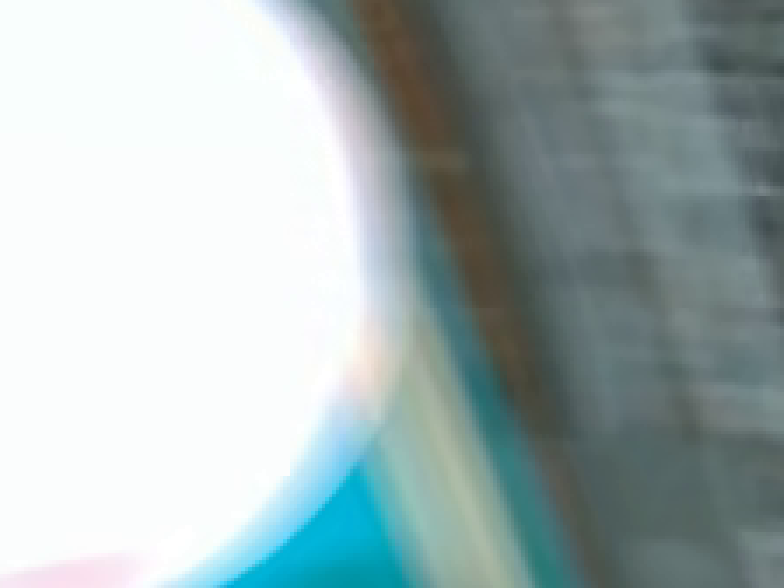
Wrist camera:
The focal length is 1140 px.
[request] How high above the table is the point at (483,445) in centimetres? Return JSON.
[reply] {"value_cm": 0.0}
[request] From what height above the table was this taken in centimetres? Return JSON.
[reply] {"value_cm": 33.0}
